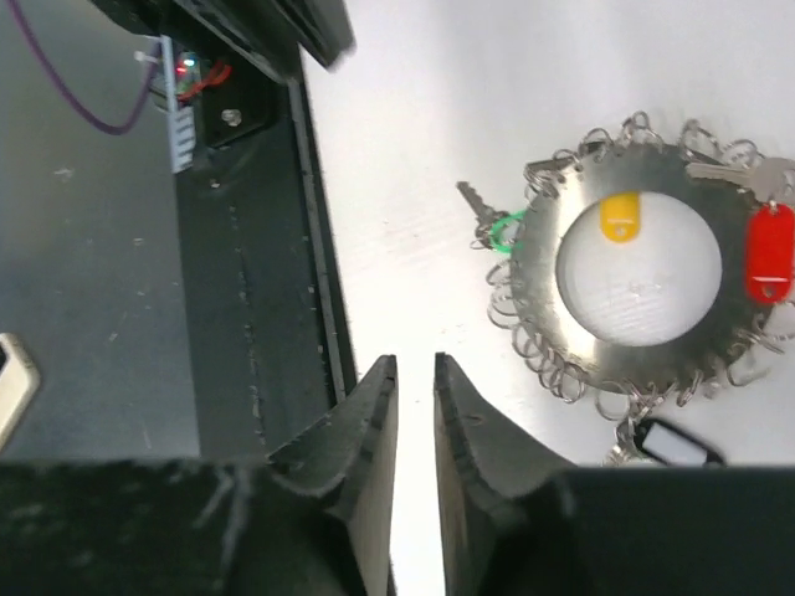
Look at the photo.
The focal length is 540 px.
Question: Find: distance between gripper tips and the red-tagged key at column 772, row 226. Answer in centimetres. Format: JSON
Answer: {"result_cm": 21.6}

